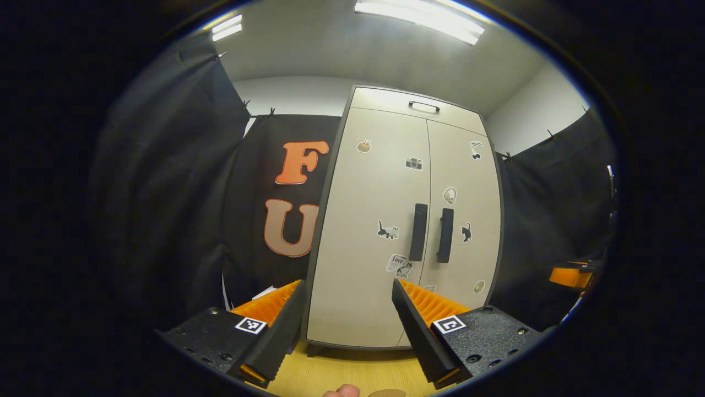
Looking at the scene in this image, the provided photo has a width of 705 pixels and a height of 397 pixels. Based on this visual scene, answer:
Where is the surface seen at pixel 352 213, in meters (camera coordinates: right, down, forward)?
(0.005, 0.035, 0.425)

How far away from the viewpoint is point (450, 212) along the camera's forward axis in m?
0.34

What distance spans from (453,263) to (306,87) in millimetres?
2085

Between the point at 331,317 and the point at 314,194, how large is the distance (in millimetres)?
704

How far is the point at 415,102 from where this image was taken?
520 mm

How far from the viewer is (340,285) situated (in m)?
0.38

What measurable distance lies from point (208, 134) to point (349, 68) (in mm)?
1791

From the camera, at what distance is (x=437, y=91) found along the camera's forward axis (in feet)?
4.96

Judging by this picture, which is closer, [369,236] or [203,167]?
[369,236]

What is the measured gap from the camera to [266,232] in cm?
89.2

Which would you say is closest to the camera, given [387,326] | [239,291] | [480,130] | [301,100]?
[387,326]

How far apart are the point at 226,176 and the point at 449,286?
112.0 cm

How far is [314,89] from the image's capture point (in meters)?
1.50

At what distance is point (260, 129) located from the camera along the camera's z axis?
994mm

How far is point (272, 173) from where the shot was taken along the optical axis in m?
0.94

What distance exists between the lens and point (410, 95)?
536mm

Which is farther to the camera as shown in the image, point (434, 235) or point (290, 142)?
point (290, 142)

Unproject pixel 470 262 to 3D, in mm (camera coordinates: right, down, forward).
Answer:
(325, 190, 368)

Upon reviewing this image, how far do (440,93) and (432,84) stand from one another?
167mm

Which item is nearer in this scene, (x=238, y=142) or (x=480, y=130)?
(x=480, y=130)

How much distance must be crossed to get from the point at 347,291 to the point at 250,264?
764 millimetres

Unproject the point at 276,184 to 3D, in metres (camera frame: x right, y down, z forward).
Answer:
(-0.417, -0.106, 0.932)

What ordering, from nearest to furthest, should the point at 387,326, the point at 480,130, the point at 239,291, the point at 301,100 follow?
the point at 387,326
the point at 480,130
the point at 239,291
the point at 301,100
